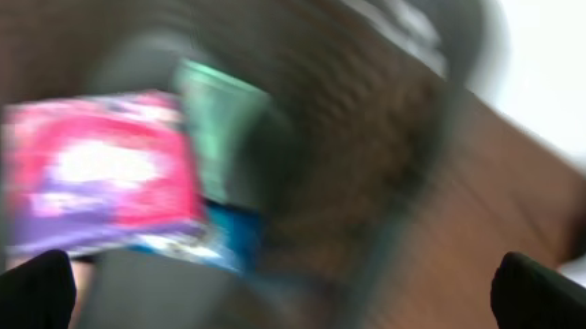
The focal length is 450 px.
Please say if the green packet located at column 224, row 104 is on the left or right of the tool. The green packet located at column 224, row 104? left.
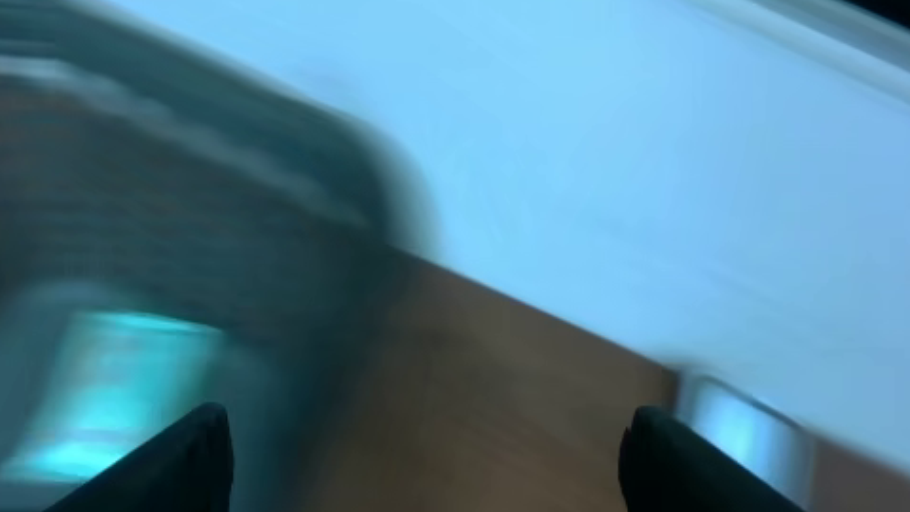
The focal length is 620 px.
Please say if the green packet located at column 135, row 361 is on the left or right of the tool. The green packet located at column 135, row 361? left.
